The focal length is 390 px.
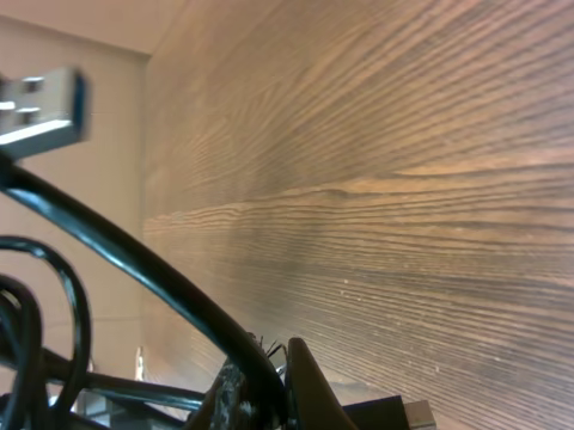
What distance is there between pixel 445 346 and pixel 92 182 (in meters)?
0.85

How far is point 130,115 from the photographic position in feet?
3.06

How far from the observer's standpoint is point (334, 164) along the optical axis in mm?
340

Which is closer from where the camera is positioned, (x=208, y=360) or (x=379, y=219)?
(x=379, y=219)

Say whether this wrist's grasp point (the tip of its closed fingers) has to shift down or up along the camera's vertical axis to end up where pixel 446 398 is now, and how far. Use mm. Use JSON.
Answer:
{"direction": "down", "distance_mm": 81}

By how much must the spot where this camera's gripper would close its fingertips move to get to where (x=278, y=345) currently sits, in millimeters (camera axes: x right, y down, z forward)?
(-8, 103, 312)

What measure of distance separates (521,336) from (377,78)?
20.3 centimetres

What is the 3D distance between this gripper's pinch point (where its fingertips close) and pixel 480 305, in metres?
0.18

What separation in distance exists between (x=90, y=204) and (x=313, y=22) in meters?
0.71

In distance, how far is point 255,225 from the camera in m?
0.45

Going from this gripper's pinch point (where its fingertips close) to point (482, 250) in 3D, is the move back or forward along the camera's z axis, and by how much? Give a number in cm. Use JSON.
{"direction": "forward", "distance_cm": 13.3}

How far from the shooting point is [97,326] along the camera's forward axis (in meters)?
0.85

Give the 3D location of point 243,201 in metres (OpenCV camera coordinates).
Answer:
(-0.054, -0.017, 0.479)

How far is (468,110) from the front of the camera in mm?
238

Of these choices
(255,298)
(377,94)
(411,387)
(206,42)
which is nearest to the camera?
(411,387)

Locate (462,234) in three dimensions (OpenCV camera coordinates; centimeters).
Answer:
(10.8, 1.2, 23.9)

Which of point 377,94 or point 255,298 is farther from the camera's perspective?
point 255,298

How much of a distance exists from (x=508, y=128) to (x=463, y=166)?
0.03 meters

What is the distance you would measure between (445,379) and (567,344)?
0.08 metres

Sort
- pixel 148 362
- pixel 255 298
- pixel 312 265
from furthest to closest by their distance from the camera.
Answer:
pixel 148 362, pixel 255 298, pixel 312 265

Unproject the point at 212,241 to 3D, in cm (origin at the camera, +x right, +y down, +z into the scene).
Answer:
(-10.7, 3.9, 55.8)

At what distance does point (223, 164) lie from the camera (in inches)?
21.01

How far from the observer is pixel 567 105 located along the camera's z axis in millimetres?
193

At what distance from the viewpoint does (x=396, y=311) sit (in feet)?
0.92

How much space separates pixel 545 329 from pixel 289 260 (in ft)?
0.77

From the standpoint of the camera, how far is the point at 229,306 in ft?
1.66

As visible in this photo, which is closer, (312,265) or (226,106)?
(312,265)
